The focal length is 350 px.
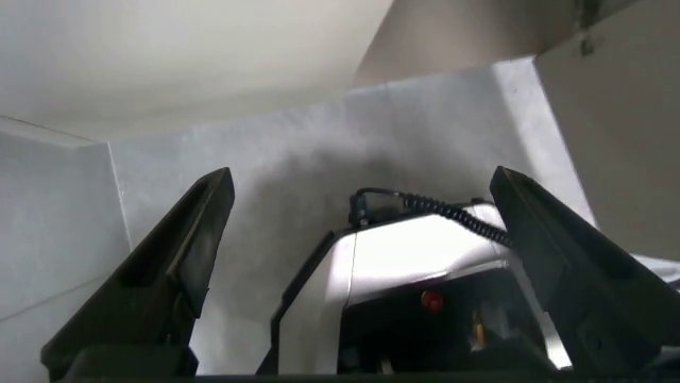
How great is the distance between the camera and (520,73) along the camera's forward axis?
763mm

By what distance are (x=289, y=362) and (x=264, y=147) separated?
15.59 inches

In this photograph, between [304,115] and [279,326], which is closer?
[279,326]

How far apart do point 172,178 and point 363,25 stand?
0.49 m

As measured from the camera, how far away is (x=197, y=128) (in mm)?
667

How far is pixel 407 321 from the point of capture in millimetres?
495

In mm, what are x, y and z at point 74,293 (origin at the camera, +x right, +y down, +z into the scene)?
(-377, 138, 491)

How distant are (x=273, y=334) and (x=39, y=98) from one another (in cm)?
39.2

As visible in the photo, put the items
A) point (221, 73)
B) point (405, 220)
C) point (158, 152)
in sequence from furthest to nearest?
1. point (158, 152)
2. point (405, 220)
3. point (221, 73)

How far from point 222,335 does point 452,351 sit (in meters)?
0.44

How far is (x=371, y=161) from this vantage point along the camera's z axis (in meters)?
0.72

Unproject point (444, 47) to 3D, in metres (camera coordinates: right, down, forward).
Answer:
(0.191, -0.266, 0.612)

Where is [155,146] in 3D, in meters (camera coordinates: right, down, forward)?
(-0.347, -0.096, 0.656)

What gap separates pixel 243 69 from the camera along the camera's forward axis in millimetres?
391

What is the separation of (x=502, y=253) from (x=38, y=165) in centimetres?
65.4

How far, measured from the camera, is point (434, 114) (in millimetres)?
739

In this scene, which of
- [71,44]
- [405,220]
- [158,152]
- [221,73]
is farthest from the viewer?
[158,152]

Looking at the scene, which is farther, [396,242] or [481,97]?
[481,97]

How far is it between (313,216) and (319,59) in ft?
1.18

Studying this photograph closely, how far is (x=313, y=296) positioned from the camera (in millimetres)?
476

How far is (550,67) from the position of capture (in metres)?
0.63

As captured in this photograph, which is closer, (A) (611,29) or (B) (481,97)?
(A) (611,29)

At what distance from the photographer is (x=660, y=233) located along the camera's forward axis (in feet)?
1.82
